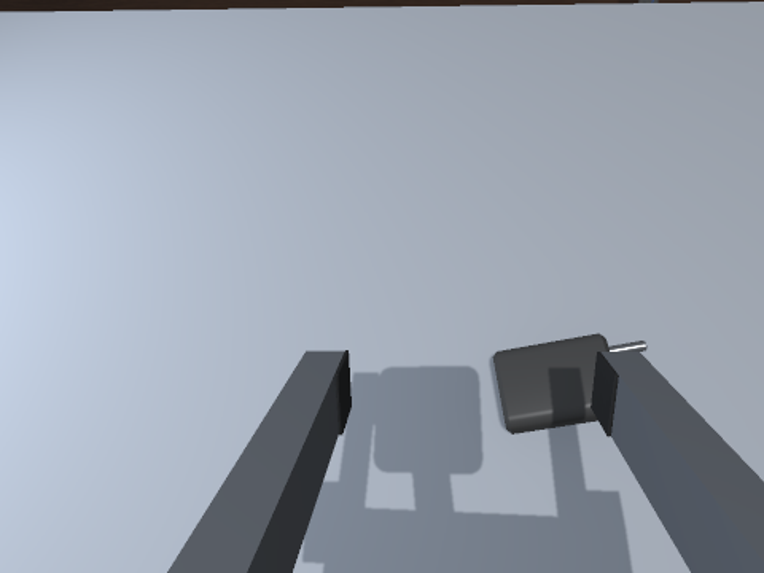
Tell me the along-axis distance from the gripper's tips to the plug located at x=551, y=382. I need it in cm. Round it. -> Measured along the approach axis, the fingertips are short of the plug located at x=551, y=382 by 5 centimetres.
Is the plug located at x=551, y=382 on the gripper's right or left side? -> In the photo, the plug located at x=551, y=382 is found to the right of the gripper.
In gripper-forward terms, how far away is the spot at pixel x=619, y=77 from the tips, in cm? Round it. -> To be level with the spot at pixel x=619, y=77, the gripper must still advance 18 centimetres.
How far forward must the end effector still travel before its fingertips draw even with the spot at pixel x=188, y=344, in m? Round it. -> Depth-wise, along the approach, the spot at pixel x=188, y=344 lies in front of the fingers by 0.11 metres.
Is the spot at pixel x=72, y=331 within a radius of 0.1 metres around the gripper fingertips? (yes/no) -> no
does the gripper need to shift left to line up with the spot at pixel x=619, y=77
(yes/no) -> no
